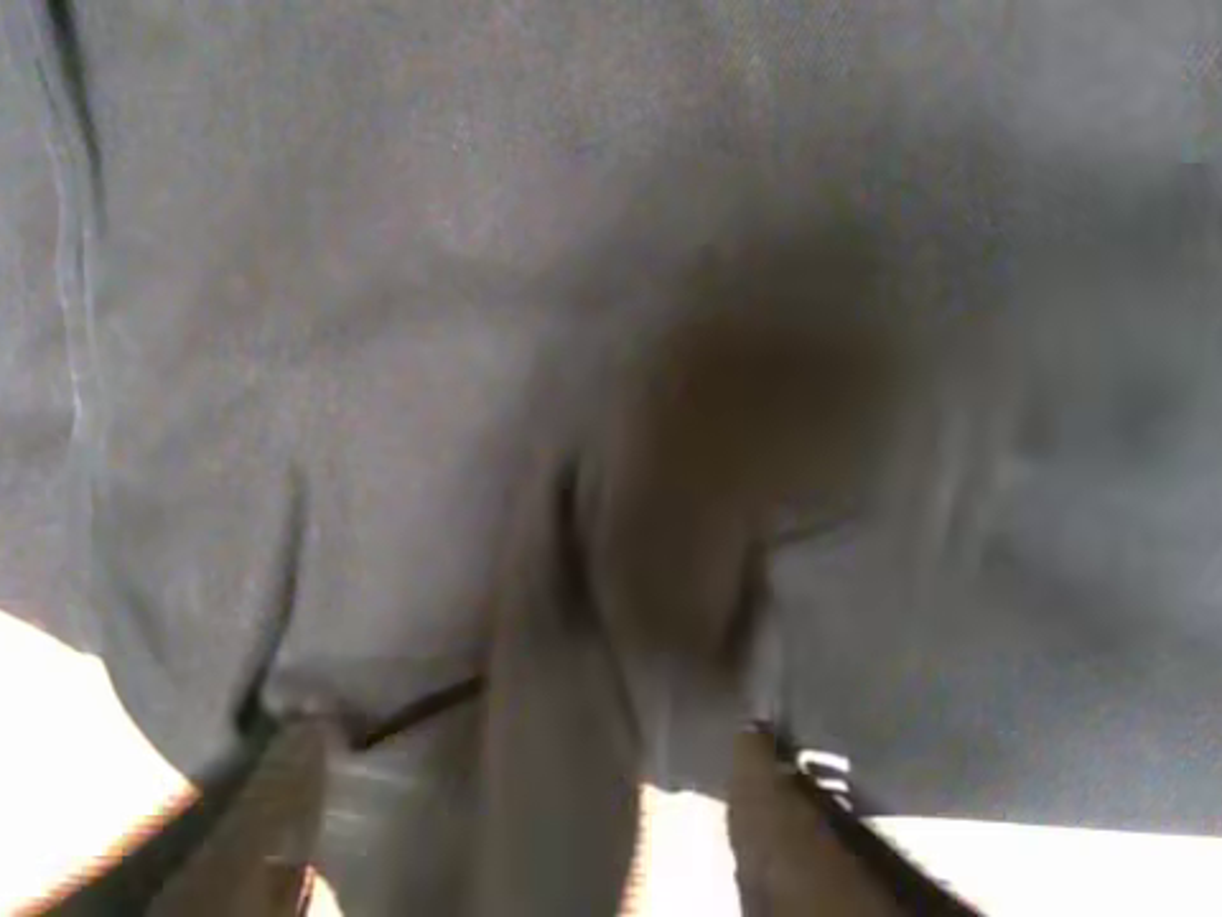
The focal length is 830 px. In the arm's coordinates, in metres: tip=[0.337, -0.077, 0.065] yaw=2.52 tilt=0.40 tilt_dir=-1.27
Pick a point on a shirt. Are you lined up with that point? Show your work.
Shirt: pixel (477, 304)
Where the gripper would land: (641, 563)
Offset right in the picture ≈ -0.034 m
Offset up in the picture ≈ 0.049 m
Picture right, in the arm's axes = (cos(yaw), sin(yaw)) = (cos(2.52), sin(2.52)) = (-0.813, 0.582)
Picture up, in the arm's axes = (-sin(yaw), cos(yaw)) = (-0.582, -0.813)
Move = offset right × picture right + offset up × picture up = -0.034 × (-0.813, 0.582) + 0.049 × (-0.582, -0.813) = (-0.001, -0.060) m
Target = tip + move = (0.337, -0.077) + (-0.001, -0.060) = (0.336, -0.137) m
Length of the move = √((-0.001)² + (-0.060)²) = 0.060 m
Lined up (within 0.02 m)? 0.060 ≥ 0.02, so no
